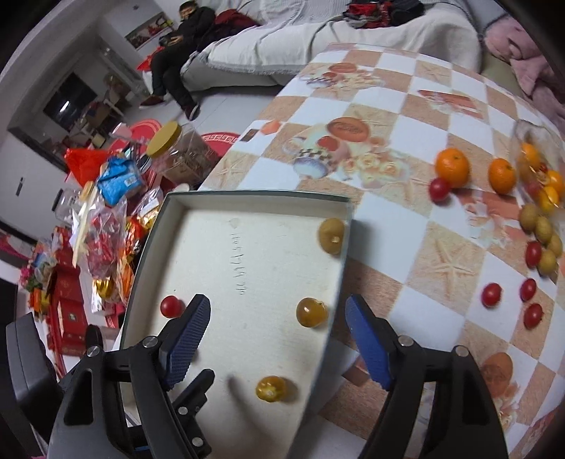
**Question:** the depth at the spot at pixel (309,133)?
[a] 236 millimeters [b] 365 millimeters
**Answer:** [a]

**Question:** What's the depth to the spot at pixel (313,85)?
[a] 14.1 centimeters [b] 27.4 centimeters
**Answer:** [b]

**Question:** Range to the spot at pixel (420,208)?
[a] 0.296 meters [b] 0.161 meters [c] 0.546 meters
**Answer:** [b]

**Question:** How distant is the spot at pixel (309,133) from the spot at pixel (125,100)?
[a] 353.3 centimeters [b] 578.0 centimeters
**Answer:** [b]

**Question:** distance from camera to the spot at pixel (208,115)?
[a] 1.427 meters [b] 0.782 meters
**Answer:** [a]

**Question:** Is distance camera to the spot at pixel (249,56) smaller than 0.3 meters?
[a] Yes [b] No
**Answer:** [b]

